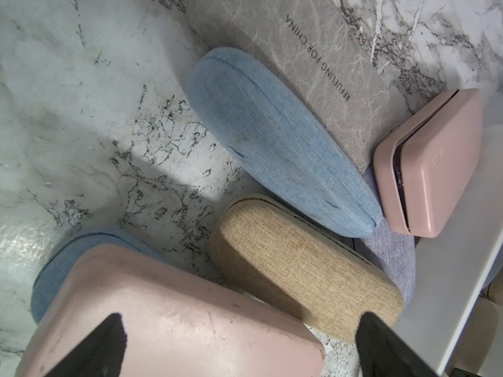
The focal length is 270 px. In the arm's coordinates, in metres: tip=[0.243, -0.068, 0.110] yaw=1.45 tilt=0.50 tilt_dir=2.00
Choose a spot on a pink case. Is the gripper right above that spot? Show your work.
Pink case: pixel (426, 158)
Spot straight below the gripper: (172, 223)
Gap right in the image: about 0.149 m
Gap up in the image: about 0.041 m
Image right, in the arm's axes = (cos(yaw), sin(yaw)) = (cos(1.45), sin(1.45)) = (0.121, 0.993)
Image up, in the arm's axes = (-sin(yaw), cos(yaw)) = (-0.993, 0.121)
Move = gap right * image right + gap up * image up = 0.149 * (0.121, 0.993) + 0.041 * (-0.993, 0.121) = (-0.023, 0.153) m
Goal = tip + move = (0.243, -0.068) + (-0.023, 0.153) = (0.220, 0.085) m
Length of the move = sqrt((-0.023)^2 + 0.153^2) = 0.155 m
Lined up (within 0.02 m)? 0.155 >= 0.02, so no
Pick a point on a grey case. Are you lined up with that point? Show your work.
Grey case: pixel (260, 6)
Spot straight below the gripper: (172, 223)
Gap right in the image: about 0.048 m
Gap up in the image: about 0.122 m
Image right, in the arm's axes = (cos(yaw), sin(yaw)) = (cos(1.45), sin(1.45)) = (0.121, 0.993)
Image up, in the arm's axes = (-sin(yaw), cos(yaw)) = (-0.993, 0.121)
Move = gap right * image right + gap up * image up = 0.048 * (0.121, 0.993) + 0.122 * (-0.993, 0.121) = (-0.115, 0.062) m
Goal = tip + move = (0.243, -0.068) + (-0.115, 0.062) = (0.128, -0.006) m
Length of the move = sqrt((-0.115)^2 + 0.062^2) = 0.131 m
Lined up (within 0.02 m)? 0.131 >= 0.02, so no
